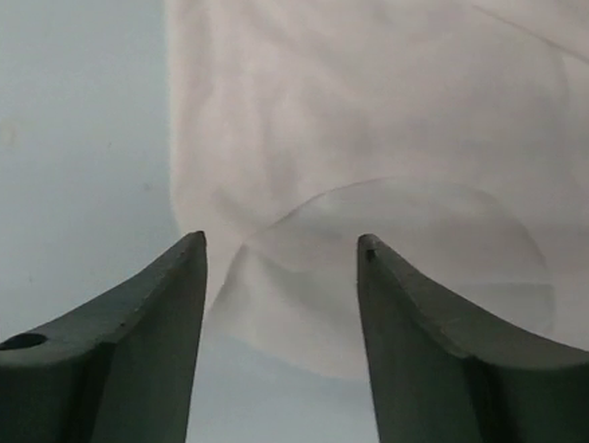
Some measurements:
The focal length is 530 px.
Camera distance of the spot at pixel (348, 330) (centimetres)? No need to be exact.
Estimated at 22 cm.
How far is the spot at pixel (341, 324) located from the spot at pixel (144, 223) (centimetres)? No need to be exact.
They're about 9 cm apart.
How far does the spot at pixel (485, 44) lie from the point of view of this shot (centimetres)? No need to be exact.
That's 18 cm.
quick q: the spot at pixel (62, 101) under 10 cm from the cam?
No
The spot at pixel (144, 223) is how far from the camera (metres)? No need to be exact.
It's 0.23 m away.
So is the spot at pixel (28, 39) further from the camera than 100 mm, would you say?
Yes
